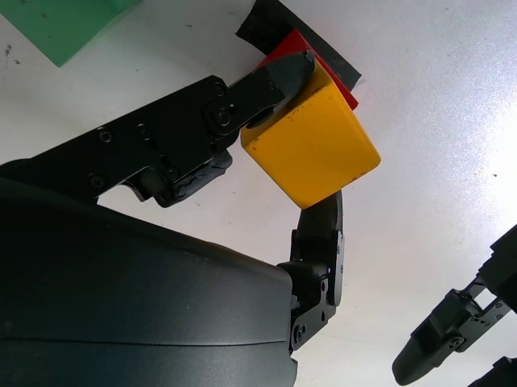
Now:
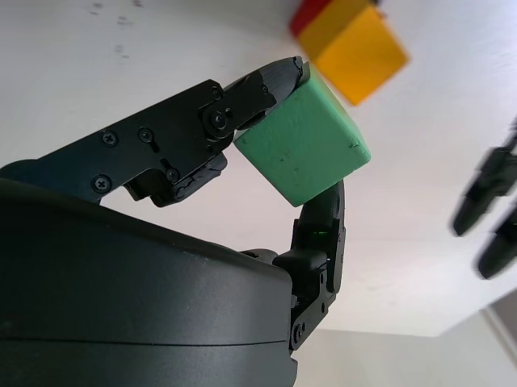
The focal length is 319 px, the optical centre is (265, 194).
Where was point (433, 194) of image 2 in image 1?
[374, 296]
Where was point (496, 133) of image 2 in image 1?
[449, 246]
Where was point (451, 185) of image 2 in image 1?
[394, 289]
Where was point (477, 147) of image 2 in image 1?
[427, 256]
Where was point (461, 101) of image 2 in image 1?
[420, 208]
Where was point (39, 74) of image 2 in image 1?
out of view
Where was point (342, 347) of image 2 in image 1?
out of view
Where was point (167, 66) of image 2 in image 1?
[73, 89]
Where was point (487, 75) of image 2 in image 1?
[451, 187]
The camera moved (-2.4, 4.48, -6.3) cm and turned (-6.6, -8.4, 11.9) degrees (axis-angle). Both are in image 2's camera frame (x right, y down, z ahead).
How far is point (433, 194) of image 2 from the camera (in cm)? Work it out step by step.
Match in image 1: (374, 296)
Lens distortion: small
Without the rotation = (374, 296) rotated by (6.6, 8.4, -11.9) degrees = (442, 232)
Disparity in y = 232 - 194 = 38 px
Pixels from centre = 232 - 194 = 38 px
Depth = (focal length · move down - pixels from centre · move ahead) / disparity = (319 · 4.48 - 38 · (-6.3)) / 38 = (1429.12 - (-239.4)) / 38 = 1668.52 / 38 = 43.9 cm
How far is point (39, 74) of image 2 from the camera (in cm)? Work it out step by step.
Match in image 1: out of view, so can't triangulate
Depth by eye ≈ 28.3 cm
